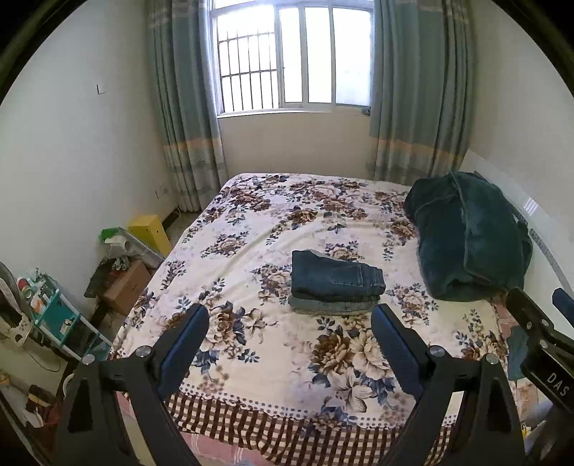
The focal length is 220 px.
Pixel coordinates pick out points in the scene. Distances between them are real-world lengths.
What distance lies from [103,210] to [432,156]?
2.674m

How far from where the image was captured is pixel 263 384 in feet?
1.864

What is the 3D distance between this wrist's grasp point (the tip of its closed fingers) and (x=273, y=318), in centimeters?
67.4

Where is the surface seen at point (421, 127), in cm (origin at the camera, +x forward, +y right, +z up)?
(133.6, 106.4, 92.6)

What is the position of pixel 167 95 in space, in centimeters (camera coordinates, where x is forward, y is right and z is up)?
(141.8, -110.0, 133.7)

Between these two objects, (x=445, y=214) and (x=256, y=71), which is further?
(x=256, y=71)

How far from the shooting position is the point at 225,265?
95.9 cm

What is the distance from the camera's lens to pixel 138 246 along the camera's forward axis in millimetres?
1371

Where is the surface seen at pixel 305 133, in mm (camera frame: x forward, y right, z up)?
(1706, 141, 930)

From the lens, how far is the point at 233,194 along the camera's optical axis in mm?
1510

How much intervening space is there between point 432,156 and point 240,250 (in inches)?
65.32

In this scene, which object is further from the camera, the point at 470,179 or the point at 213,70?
the point at 213,70

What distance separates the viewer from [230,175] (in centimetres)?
209.8

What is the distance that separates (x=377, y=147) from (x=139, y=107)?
210.8cm

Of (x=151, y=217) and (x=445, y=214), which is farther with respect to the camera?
(x=151, y=217)

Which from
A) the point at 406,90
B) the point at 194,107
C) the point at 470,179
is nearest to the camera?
the point at 470,179

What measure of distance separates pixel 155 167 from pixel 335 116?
1.744 m

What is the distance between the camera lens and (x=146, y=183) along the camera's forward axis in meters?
1.686

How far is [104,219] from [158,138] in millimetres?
977

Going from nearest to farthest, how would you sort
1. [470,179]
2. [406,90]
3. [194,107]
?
[470,179] < [406,90] < [194,107]

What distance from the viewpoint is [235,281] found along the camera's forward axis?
0.888 m

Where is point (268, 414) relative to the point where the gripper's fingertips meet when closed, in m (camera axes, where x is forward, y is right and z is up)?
(0.358, -0.058, -0.467)

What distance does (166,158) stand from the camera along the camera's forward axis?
6.038 feet

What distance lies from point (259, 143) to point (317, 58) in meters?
0.969

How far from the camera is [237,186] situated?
1594 millimetres

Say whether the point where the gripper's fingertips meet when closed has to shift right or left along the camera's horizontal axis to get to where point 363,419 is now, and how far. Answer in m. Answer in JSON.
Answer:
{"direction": "right", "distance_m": 0.221}

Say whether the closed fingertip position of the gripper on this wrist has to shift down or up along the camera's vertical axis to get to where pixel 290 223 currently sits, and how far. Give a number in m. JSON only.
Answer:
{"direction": "up", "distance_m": 0.139}
